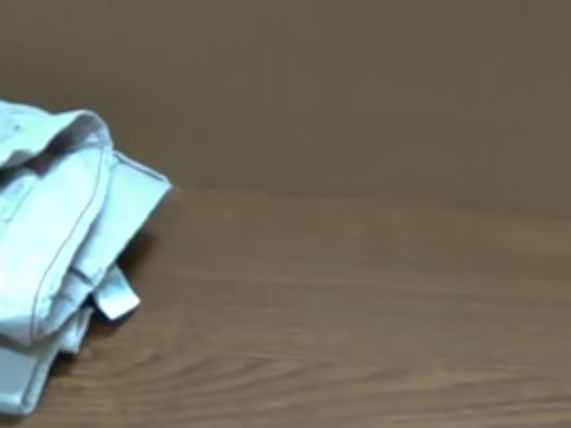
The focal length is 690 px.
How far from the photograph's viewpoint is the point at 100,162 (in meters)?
0.444

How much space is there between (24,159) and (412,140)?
0.330m

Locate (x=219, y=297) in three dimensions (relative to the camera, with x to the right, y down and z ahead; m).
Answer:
(-0.043, 0.056, 0.454)

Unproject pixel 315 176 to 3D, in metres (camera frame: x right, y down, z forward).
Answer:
(0.027, -0.032, 0.619)

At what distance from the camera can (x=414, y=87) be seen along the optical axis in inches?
22.87

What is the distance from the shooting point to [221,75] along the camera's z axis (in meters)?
0.572

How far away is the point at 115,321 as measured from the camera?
1.380ft

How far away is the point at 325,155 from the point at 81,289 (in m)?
0.296

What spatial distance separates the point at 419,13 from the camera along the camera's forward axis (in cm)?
55.2

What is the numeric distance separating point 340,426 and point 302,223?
241 millimetres

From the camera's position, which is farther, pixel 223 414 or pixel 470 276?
pixel 470 276

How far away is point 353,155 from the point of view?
0.609m

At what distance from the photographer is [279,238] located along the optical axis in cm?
54.3

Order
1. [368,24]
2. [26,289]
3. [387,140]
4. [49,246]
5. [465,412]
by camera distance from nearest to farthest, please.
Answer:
1. [26,289]
2. [49,246]
3. [465,412]
4. [368,24]
5. [387,140]

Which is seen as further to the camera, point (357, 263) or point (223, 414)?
point (357, 263)

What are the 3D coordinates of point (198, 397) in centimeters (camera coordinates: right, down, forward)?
(-4.7, 9.9, 36.5)

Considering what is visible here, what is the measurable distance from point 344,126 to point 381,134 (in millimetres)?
32

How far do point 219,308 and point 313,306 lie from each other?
0.062 metres

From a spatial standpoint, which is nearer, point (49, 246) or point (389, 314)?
point (49, 246)

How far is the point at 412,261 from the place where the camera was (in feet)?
1.732

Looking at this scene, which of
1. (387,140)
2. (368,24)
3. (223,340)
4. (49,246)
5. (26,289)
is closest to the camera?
(26,289)

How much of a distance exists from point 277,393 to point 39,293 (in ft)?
0.451

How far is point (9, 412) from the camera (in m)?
0.328
